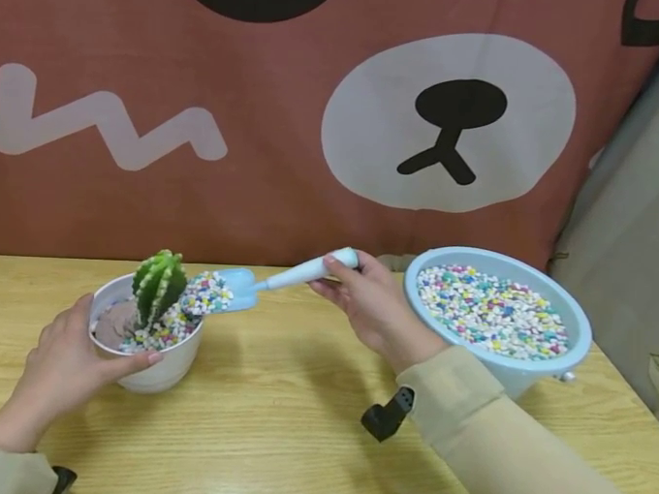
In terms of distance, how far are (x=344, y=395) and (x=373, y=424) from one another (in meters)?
0.141

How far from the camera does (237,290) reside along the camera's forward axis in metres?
0.517

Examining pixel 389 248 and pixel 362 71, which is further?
pixel 389 248

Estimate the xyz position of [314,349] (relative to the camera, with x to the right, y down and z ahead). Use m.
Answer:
(-0.022, 0.151, 0.629)

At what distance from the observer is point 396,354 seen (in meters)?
0.439

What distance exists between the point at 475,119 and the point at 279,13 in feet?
0.939

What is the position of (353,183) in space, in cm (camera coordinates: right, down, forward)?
(3.3, -9.9, 64.9)

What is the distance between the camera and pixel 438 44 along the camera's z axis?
1.740ft

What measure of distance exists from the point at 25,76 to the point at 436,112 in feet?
1.629

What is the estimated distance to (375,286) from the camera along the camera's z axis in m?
0.459

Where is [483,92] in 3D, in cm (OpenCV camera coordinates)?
(18.7, -21.0, 57.6)

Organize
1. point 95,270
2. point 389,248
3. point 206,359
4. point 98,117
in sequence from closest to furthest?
point 98,117 → point 206,359 → point 95,270 → point 389,248

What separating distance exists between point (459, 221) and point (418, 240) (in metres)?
0.074

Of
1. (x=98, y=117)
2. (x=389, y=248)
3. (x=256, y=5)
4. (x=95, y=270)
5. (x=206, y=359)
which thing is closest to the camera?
(x=256, y=5)

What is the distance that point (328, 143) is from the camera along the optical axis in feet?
1.973

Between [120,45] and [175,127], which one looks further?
[175,127]

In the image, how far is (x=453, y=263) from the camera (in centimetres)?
61.6

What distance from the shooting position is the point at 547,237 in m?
0.799

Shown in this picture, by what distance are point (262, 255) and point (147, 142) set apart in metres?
0.280

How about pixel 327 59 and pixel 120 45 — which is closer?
pixel 120 45

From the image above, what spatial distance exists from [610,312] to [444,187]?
1.035ft

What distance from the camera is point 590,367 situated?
0.705 metres

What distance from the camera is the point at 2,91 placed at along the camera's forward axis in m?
0.474
